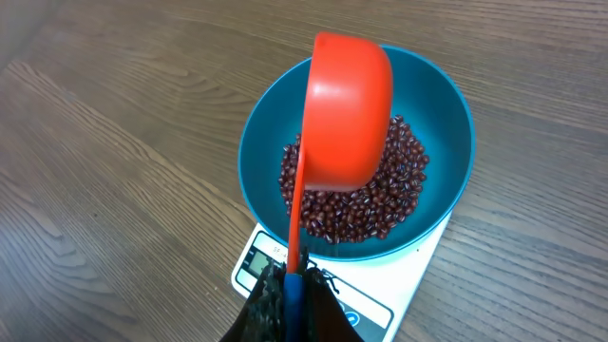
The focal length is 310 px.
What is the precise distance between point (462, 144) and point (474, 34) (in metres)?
0.201

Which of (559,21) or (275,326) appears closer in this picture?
(275,326)

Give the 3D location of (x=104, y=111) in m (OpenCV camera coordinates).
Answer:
(-0.308, -0.091, 0.479)

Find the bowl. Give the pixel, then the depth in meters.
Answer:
(446, 123), 0.227 meters

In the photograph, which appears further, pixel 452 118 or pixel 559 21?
pixel 559 21

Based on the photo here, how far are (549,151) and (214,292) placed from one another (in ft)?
1.119

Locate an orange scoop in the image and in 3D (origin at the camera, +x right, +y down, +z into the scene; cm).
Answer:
(347, 109), at (1.5, -2.0, 10.2)

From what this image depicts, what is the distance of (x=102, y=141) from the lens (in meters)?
0.456

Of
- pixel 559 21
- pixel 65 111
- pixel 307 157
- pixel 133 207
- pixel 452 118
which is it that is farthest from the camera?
pixel 65 111

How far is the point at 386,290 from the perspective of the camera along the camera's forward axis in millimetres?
247

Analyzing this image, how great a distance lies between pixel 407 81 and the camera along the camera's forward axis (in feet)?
0.805

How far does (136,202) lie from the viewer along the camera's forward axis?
0.391 meters

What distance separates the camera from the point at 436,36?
0.346m

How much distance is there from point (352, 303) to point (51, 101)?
23.82 inches

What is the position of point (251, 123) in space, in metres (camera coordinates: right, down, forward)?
(-0.041, -0.037, 0.252)

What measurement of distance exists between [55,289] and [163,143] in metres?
0.223

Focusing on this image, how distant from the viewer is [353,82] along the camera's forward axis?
0.103m

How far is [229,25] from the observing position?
46.4cm

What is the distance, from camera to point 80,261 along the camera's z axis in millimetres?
384
